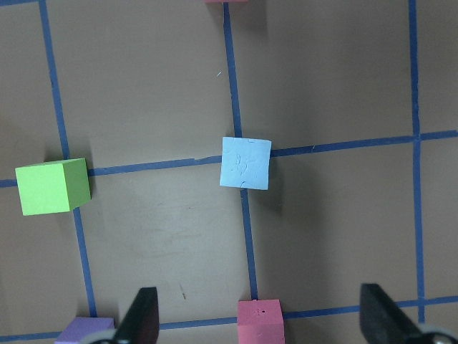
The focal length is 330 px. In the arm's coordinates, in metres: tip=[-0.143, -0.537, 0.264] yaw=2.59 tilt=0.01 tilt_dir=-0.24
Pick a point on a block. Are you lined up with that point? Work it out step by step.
Block: pixel (54, 186)
Where the gripper would land: (244, 189)
Error right in the picture ≈ -0.233 m
Error up in the picture ≈ 0.018 m
Picture right, in the arm's axes = (cos(yaw), sin(yaw)) = (cos(2.59), sin(2.59)) = (-0.852, 0.524)
Picture up, in the arm's axes = (-sin(yaw), cos(yaw)) = (-0.524, -0.852)
Move = error right · picture right + error up · picture up = -0.233 · (-0.852, 0.524) + 0.018 · (-0.524, -0.852) = (0.189, -0.137) m
Goal = tip + move = (-0.143, -0.537) + (0.189, -0.137) = (0.046, -0.674) m
Distance to move = √(0.189² + (-0.137)²) = 0.233 m
Lined up (within 0.02 m)? 0.233 ≥ 0.02, so no
